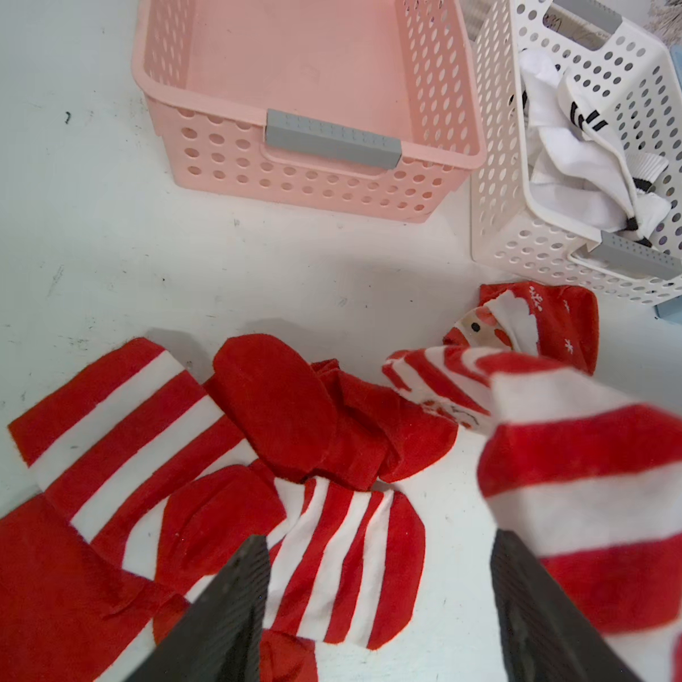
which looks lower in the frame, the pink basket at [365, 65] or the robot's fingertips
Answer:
the robot's fingertips
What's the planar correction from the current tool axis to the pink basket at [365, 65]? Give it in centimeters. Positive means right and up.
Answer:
-1.7, 14.0
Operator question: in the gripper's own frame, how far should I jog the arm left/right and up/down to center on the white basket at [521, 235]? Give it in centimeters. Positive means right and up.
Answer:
10.5, 2.0
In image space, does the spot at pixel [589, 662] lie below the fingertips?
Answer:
yes
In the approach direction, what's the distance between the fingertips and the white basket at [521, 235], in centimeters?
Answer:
23.0
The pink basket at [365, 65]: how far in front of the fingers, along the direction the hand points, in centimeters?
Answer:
37.6
